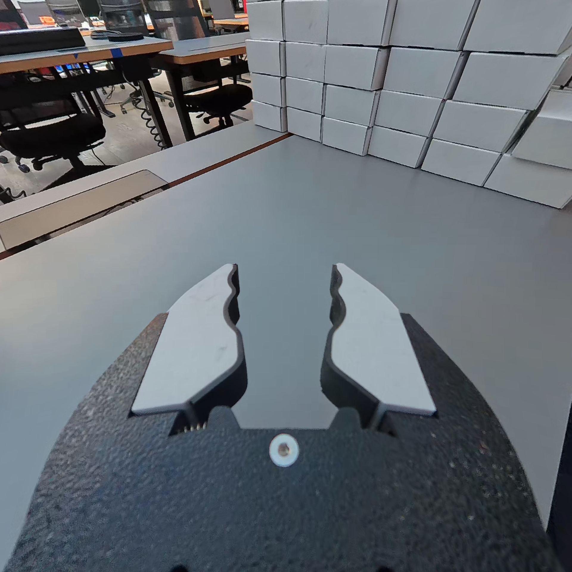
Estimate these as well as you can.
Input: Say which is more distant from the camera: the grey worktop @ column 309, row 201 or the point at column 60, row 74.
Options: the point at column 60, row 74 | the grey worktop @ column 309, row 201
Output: the point at column 60, row 74
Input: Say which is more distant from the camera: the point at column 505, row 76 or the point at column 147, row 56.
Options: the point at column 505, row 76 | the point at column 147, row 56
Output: the point at column 147, row 56
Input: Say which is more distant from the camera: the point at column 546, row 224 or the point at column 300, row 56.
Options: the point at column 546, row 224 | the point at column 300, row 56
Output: the point at column 300, row 56
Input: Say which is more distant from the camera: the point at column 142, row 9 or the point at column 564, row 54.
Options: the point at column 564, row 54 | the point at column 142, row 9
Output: the point at column 142, row 9
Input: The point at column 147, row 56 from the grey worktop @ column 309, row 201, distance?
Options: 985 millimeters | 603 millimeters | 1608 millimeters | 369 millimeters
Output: 1608 millimeters
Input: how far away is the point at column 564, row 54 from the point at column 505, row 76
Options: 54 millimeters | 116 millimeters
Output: 54 millimeters
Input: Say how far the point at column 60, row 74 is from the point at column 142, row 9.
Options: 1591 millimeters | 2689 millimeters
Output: 2689 millimeters
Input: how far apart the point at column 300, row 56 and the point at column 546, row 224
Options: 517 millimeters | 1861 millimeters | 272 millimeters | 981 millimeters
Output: 517 millimeters
